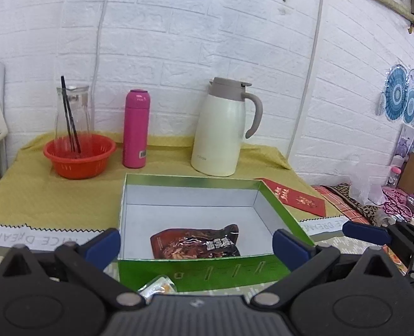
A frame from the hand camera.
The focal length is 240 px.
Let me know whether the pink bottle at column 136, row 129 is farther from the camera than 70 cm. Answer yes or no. no
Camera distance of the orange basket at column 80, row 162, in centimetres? 43.8 cm
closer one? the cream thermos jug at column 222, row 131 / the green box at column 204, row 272 the green box
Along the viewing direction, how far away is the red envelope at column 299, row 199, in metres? 0.587 m
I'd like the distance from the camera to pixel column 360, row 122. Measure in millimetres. 884 mm
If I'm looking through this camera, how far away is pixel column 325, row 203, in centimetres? 59.2 cm
